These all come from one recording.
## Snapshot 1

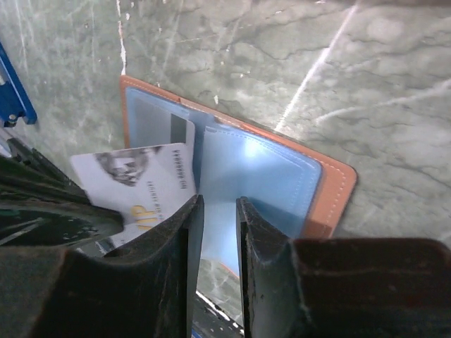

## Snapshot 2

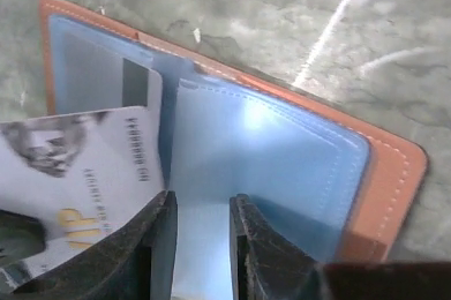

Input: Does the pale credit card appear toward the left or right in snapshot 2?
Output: left
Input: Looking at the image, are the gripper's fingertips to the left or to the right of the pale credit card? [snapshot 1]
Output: right
